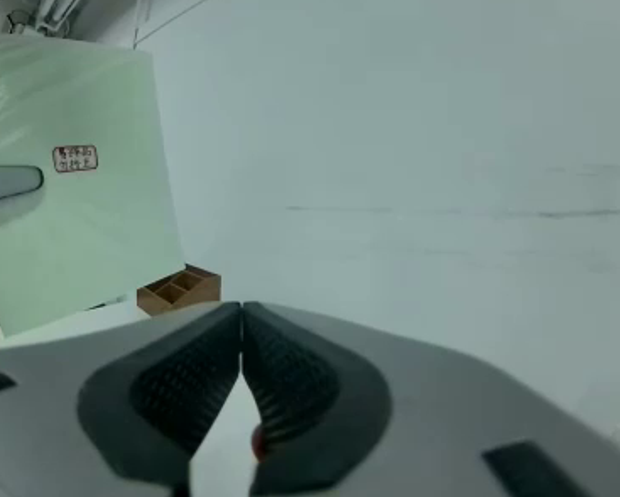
Could you check which is nearer to the camera, the spot at pixel (x=451, y=60) or the spot at pixel (x=274, y=131)?
[a] the spot at pixel (x=451, y=60) [b] the spot at pixel (x=274, y=131)

[a]

Under 10 inches from the camera, the spot at pixel (x=431, y=212)?
[a] No [b] Yes

[a]

Tell me the distance from the camera to the spot at pixel (x=198, y=288).
[a] 51.1 inches [b] 24.7 inches

[b]

What's the range from the camera to the spot at pixel (x=54, y=122)?
[a] 6.3 inches [b] 13.0 inches [c] 26.8 inches

[a]

What is the direct line distance between the spot at pixel (x=198, y=288) and the spot at pixel (x=451, y=60)?
[a] 37.1 inches [b] 65.6 inches

[a]

Do you think the spot at pixel (x=413, y=110) or the spot at pixel (x=288, y=267) is closer to the camera?
[a] the spot at pixel (x=413, y=110) [b] the spot at pixel (x=288, y=267)

[a]

How far is it from the spot at pixel (x=54, y=122) over to the spot at pixel (x=274, y=131)?
[a] 14.5 inches [b] 57.9 inches [c] 28.9 inches

[c]

Measure how far the spot at pixel (x=431, y=212) and the spot at pixel (x=413, y=110) are from each other.
[a] 11.2 inches [b] 7.3 inches

[a]

